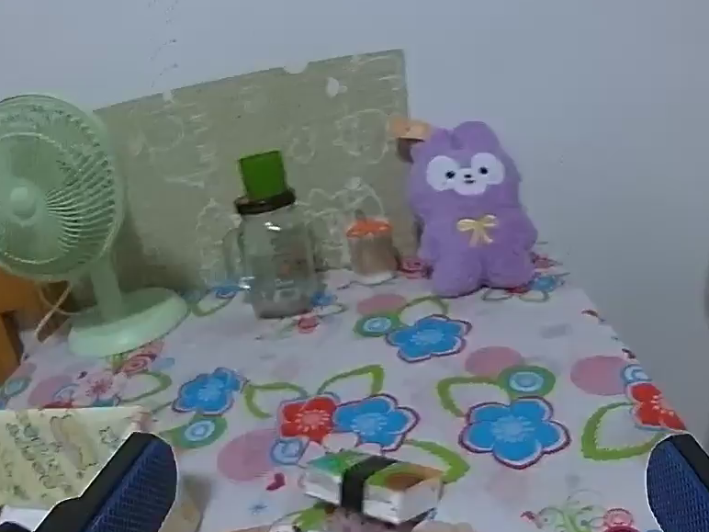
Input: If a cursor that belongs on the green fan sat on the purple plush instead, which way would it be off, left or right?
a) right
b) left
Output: a) right
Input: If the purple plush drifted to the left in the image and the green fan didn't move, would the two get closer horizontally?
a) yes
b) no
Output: a) yes
